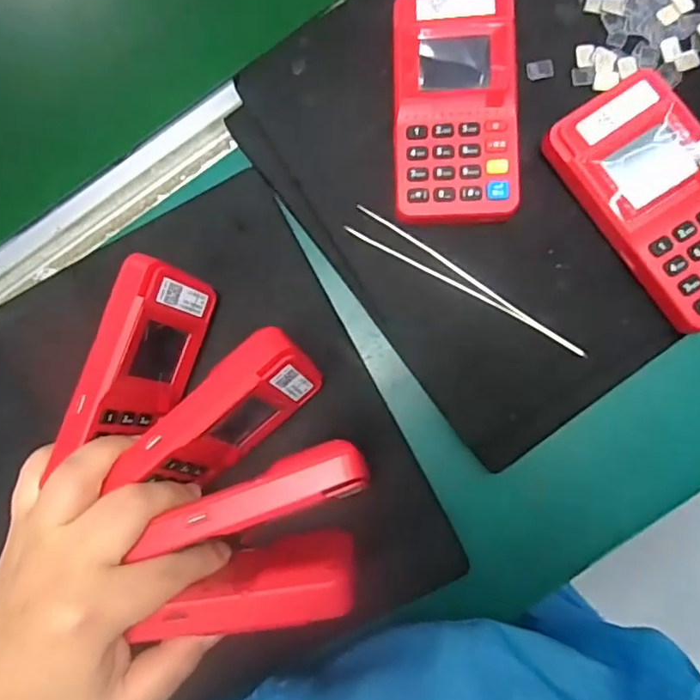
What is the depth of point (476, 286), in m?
0.297
